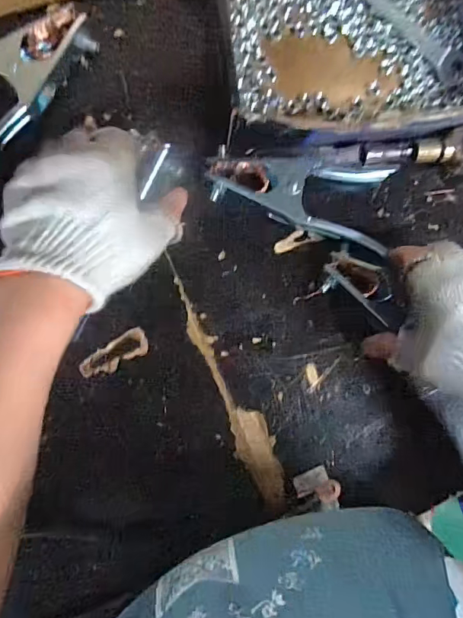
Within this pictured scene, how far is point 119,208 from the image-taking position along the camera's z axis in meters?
0.28

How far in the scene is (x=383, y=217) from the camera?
15.62 inches

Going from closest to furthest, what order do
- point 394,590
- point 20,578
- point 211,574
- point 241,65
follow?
point 394,590
point 211,574
point 20,578
point 241,65

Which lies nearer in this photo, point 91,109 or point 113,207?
point 113,207

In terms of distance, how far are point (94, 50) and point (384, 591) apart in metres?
0.44

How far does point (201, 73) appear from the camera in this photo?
38.6 centimetres

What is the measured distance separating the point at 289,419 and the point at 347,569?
0.13 m

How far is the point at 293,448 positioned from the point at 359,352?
0.10m

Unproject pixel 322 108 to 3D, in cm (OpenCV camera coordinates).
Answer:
(8.1, -17.8, 38.7)

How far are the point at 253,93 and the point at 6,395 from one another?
1.015 ft

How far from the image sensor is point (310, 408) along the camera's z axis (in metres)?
0.38

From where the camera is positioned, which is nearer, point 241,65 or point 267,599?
point 267,599

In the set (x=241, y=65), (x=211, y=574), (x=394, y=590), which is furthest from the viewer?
(x=241, y=65)

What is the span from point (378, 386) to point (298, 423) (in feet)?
0.26

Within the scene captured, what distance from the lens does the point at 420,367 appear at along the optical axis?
31.8 centimetres

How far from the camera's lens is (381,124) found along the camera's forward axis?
34.2 cm

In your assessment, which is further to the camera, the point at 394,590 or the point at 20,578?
the point at 20,578

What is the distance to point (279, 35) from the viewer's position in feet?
1.27

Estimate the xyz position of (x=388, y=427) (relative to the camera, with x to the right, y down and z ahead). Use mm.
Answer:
(140, 105, 380)

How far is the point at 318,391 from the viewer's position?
1.243ft

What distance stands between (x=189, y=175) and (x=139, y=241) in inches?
4.17

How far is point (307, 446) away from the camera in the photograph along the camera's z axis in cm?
37.2

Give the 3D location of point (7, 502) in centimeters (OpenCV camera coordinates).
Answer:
(-12.4, 10.7, 24.1)
